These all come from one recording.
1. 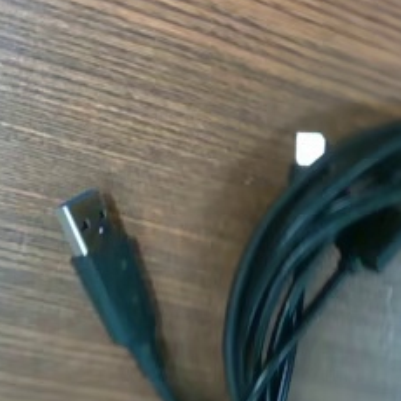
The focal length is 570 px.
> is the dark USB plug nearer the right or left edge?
left
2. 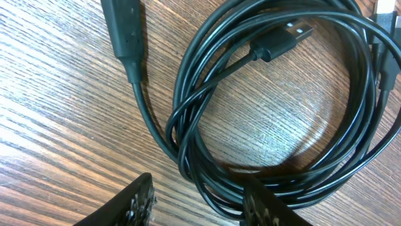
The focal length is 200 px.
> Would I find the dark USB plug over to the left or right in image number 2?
right
